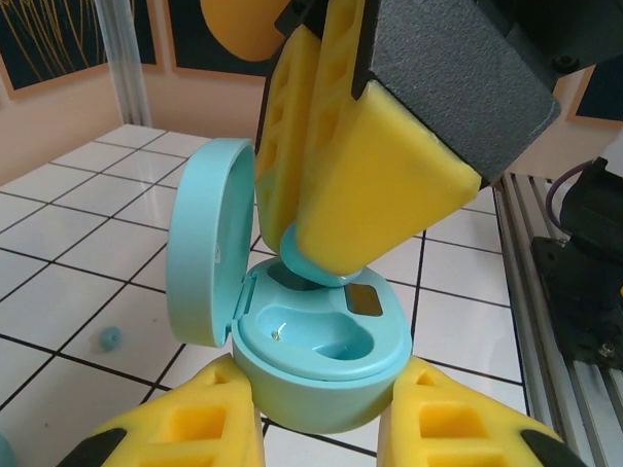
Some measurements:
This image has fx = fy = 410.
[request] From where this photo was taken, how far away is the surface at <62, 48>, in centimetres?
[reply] 66.4 centimetres
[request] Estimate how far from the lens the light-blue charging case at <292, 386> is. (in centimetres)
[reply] 7.3 centimetres
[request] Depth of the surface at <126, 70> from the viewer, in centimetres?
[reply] 78.3 centimetres
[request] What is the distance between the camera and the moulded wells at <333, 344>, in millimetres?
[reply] 91 millimetres
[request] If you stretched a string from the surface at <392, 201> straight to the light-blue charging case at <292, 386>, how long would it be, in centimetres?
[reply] 4.1 centimetres
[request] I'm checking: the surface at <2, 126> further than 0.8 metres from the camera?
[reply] no
